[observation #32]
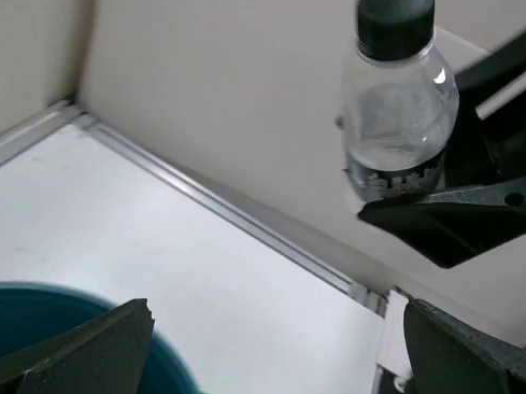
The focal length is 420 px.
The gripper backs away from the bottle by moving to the left.
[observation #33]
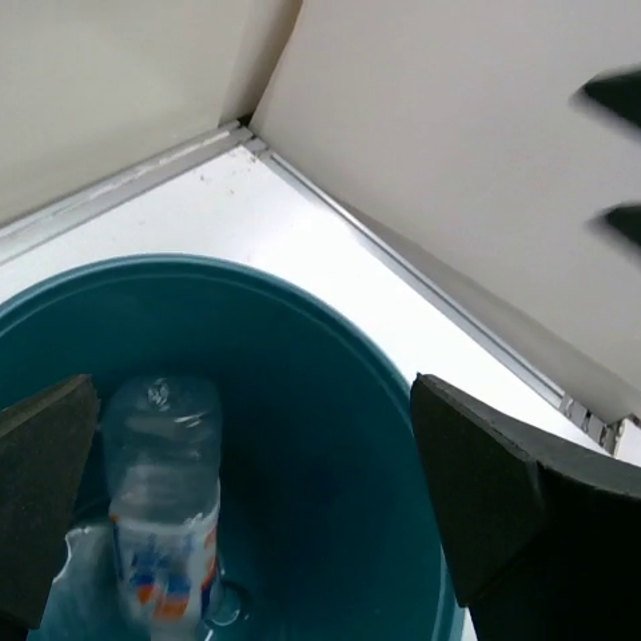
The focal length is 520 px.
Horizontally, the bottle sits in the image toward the left.
